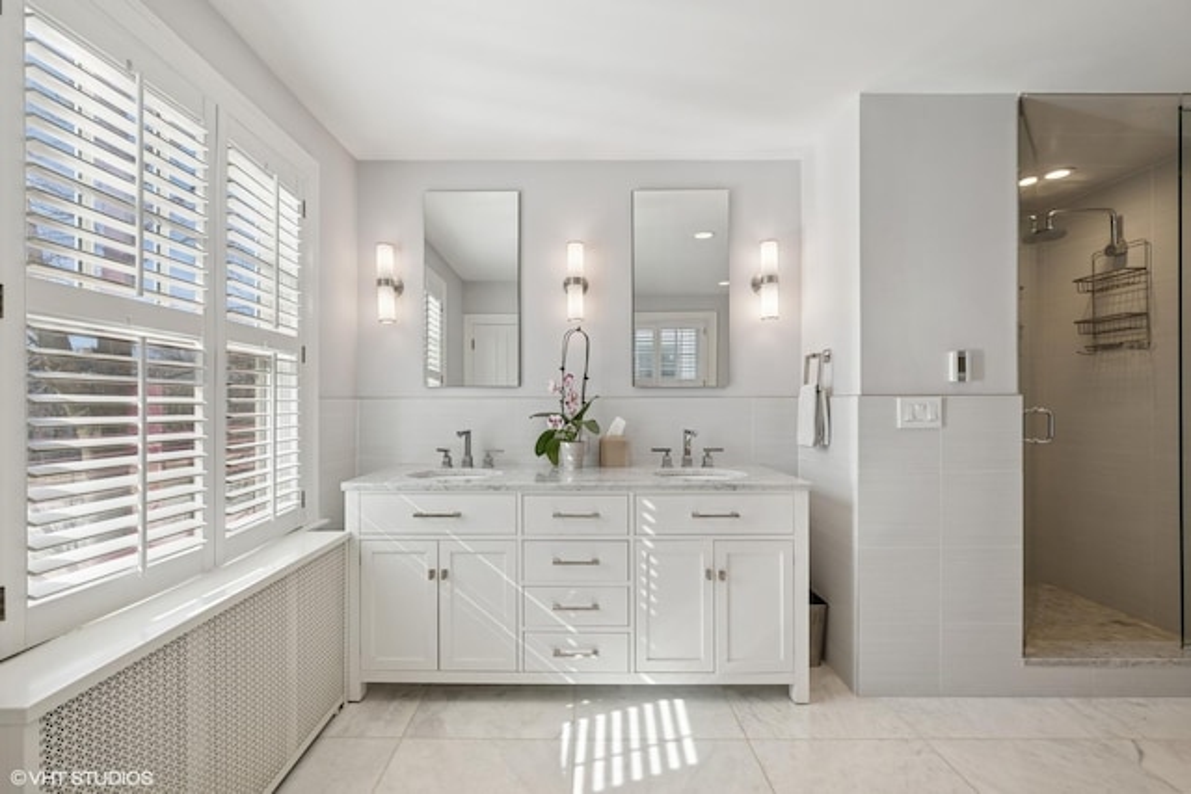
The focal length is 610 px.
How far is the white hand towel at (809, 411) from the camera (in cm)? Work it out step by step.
Endpoints: (808, 384), (808, 447)
Physical size ≈ 28.8 cm
Size in pixels = 447 - 384 = 63 px
Depth = focal length * physical size / size in pixels = 610 * 28.8 / 63 = 278.9 cm
